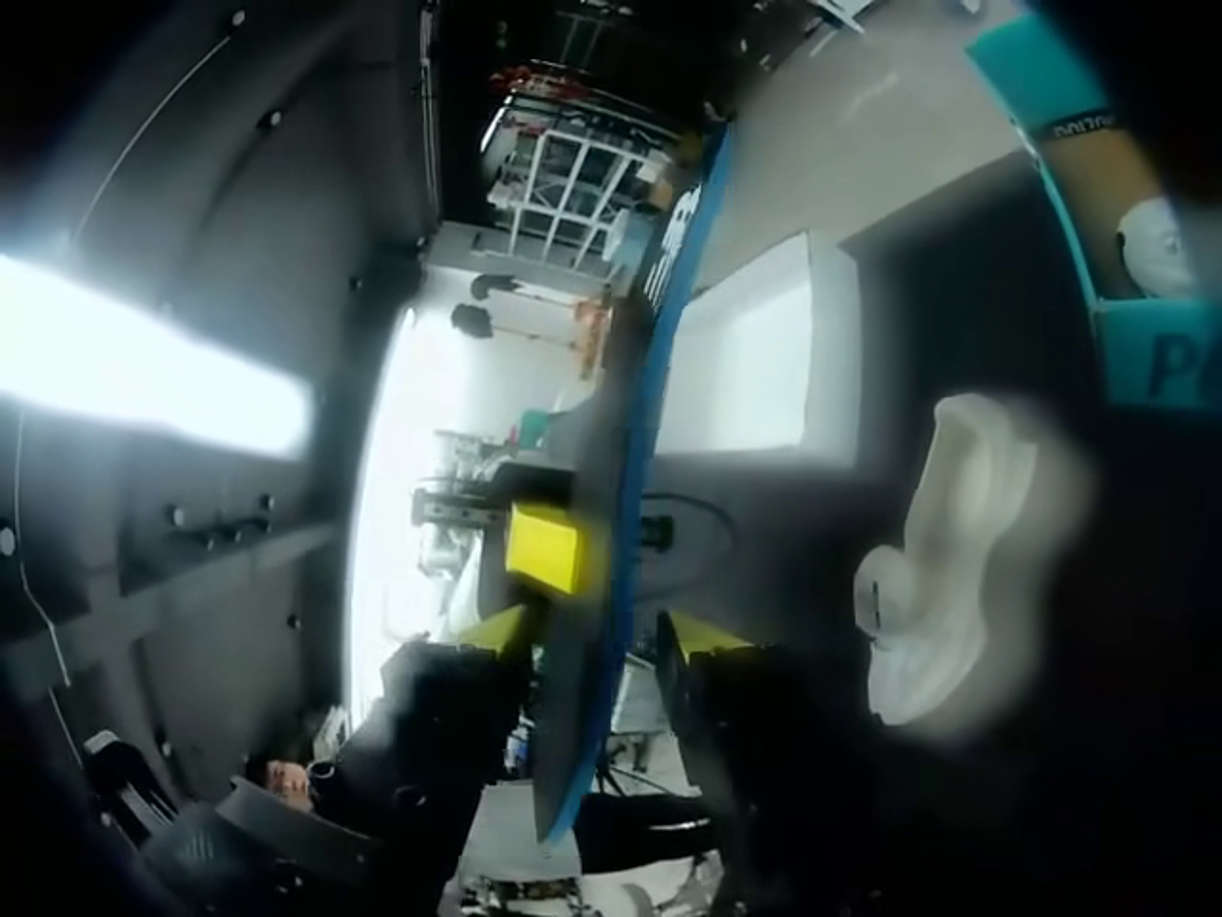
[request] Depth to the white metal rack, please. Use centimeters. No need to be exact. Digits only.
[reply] 366
